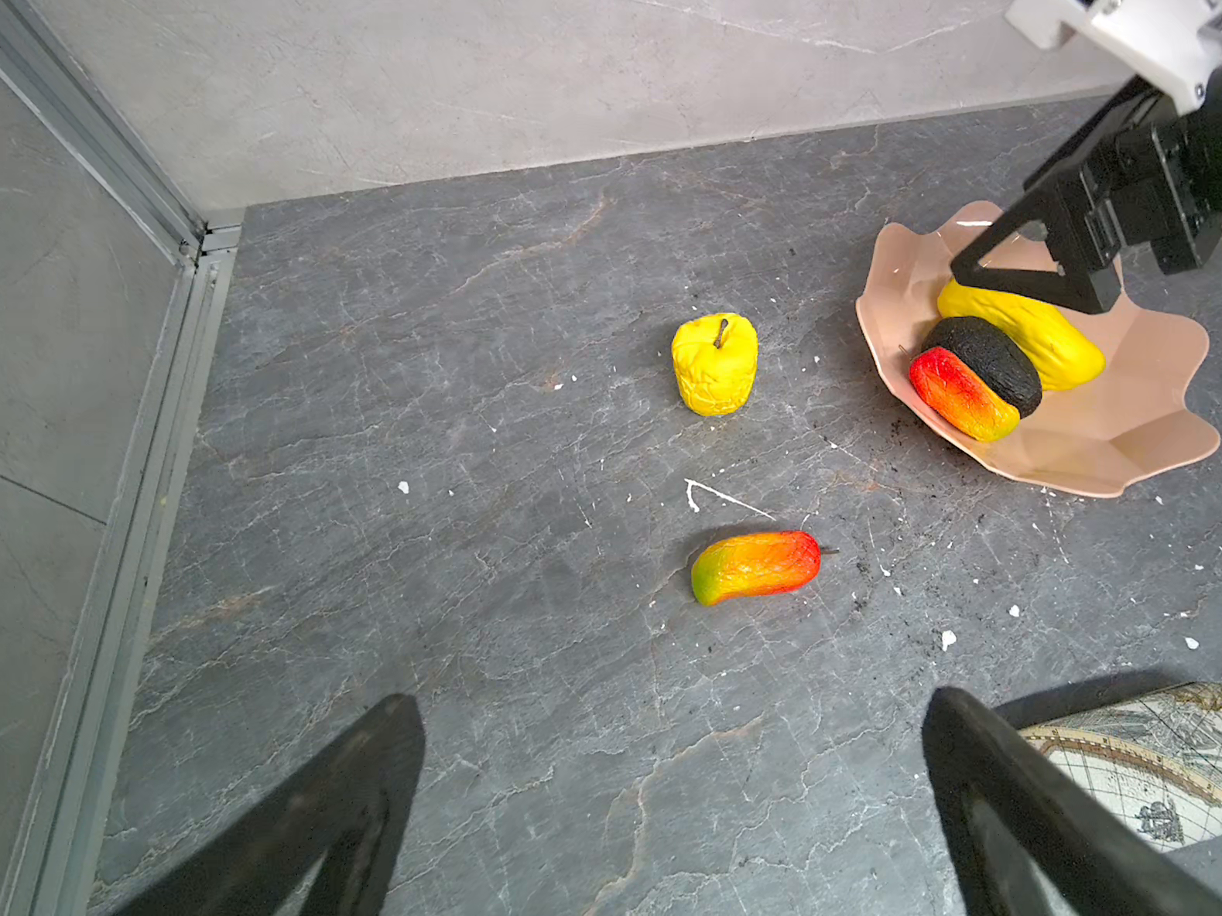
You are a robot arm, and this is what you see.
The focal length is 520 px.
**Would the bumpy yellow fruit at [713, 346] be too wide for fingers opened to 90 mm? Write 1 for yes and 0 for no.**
0

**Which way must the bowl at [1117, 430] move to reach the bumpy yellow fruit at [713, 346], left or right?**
left

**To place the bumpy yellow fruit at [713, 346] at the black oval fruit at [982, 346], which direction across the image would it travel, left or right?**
right

